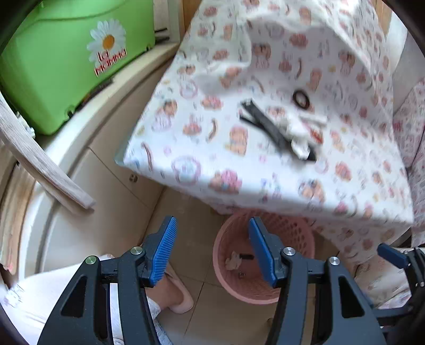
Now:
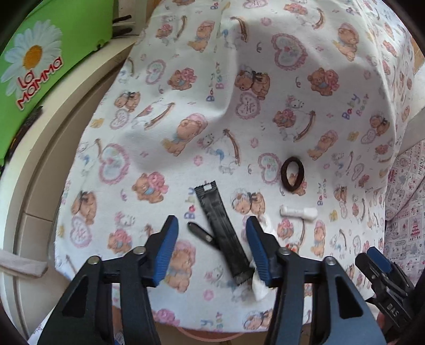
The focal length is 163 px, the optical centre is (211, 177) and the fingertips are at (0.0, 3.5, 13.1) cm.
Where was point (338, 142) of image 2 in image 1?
[323, 74]
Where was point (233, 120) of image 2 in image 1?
[256, 71]
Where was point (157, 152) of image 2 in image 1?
[215, 83]
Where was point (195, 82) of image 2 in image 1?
[229, 55]
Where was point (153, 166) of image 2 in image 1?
[213, 92]
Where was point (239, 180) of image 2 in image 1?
[266, 101]
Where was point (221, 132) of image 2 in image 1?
[250, 78]
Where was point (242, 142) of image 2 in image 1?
[263, 83]
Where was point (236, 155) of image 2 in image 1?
[261, 89]
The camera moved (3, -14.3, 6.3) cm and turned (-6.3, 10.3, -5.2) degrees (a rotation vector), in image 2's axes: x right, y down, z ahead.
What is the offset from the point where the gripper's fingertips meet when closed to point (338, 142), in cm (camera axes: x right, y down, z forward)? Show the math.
Match in image 1: (323, 74)
Lens distortion: too large to triangulate
Depth ≈ 14.5 cm
Right of the camera ≈ 14.9 cm
Down from the camera ≈ -4.1 cm
From the fingertips = (right, down, depth) − fingertips = (14.9, -4.1, 14.5) − (0.0, 3.5, 13.1) = (14.9, -7.6, 1.4) cm
Would the fingertips close on that exact spot? no
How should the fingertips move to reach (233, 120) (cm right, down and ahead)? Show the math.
Match in image 1: (256, 71)
Lens distortion: too large to triangulate
Depth ≈ 16.0 cm
Right of the camera ≈ 2.3 cm
Down from the camera ≈ -5.8 cm
From the fingertips = (right, down, depth) − fingertips = (2.3, -5.8, 16.0) − (0.0, 3.5, 13.1) = (2.3, -9.3, 2.9) cm
Would the fingertips close on that exact spot? no
